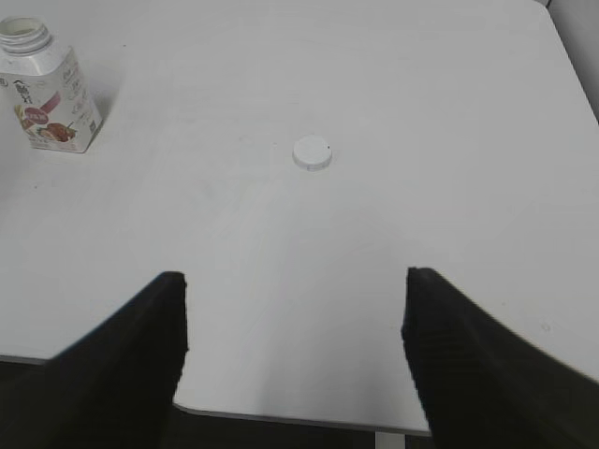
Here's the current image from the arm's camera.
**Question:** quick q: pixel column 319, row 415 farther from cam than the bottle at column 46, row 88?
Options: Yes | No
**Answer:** No

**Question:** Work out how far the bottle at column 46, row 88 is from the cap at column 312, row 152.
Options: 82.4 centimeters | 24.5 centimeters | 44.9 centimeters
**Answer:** 24.5 centimeters

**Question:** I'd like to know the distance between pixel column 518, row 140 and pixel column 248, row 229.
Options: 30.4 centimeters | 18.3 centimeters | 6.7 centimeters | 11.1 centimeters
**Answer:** 30.4 centimeters

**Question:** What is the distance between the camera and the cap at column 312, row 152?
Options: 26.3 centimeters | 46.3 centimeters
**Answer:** 46.3 centimeters

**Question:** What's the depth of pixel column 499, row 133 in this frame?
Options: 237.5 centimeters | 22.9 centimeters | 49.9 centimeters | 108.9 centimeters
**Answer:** 49.9 centimeters

